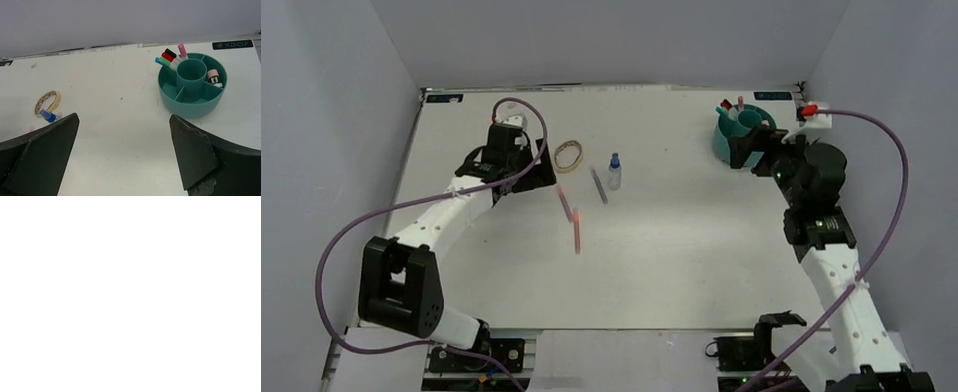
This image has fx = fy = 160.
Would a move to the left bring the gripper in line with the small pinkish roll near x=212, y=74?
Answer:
no
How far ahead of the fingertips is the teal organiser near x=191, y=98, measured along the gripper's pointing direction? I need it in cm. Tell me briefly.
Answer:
About 16.6 centimetres.
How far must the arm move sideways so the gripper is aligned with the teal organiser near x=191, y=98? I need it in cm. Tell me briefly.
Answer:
Just about 15.3 centimetres right.
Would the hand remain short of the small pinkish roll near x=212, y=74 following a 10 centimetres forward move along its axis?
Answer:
yes
